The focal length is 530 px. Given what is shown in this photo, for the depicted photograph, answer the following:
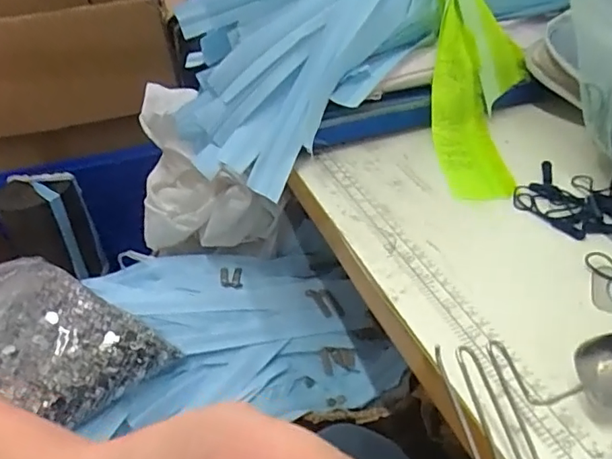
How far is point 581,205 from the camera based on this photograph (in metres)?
0.396

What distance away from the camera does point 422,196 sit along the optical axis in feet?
1.456

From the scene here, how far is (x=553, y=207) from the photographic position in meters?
0.402

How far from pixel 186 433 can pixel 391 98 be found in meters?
0.403

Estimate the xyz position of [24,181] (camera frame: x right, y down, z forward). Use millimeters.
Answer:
(-493, -85, 960)

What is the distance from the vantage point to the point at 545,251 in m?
0.368

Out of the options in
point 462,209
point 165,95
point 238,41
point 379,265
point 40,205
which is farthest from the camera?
point 40,205

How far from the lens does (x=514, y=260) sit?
36.8cm

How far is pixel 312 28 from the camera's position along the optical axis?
0.485m

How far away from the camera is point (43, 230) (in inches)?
36.28

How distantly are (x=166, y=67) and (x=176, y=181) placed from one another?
1.252 feet

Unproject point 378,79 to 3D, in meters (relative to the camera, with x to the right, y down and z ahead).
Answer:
(0.069, -0.144, 0.500)

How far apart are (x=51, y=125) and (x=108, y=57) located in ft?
0.562

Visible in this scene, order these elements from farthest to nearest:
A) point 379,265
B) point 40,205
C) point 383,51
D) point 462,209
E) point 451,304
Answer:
point 40,205 → point 383,51 → point 462,209 → point 379,265 → point 451,304

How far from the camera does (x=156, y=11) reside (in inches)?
36.98

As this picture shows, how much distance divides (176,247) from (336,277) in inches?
8.71

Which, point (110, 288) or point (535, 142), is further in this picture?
point (110, 288)

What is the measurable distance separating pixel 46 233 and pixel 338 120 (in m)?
0.649

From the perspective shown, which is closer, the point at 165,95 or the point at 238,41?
the point at 238,41

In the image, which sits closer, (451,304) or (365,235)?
(451,304)

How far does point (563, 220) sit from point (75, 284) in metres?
0.501

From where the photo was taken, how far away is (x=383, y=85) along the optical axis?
50.6cm

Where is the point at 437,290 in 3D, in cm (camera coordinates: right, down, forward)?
(8.9, 4.1, 35.8)
